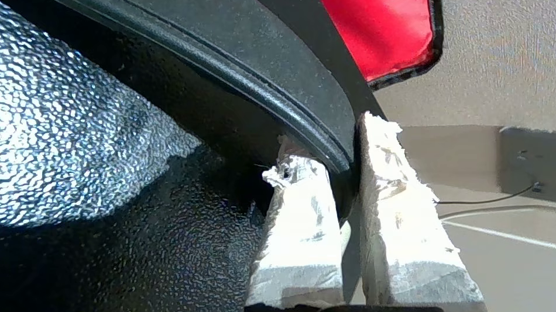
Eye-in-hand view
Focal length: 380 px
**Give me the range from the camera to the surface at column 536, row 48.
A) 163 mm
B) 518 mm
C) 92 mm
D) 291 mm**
D) 291 mm

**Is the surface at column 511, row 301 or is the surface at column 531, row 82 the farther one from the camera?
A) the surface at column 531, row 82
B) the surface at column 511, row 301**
B) the surface at column 511, row 301

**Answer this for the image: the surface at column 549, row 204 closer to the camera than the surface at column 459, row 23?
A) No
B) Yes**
A) No

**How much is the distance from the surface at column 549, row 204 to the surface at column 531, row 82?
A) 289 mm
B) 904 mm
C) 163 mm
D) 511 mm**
A) 289 mm

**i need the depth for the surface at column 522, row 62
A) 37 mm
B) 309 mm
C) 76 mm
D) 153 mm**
B) 309 mm

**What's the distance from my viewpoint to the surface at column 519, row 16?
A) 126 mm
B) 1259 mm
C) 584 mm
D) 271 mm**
D) 271 mm

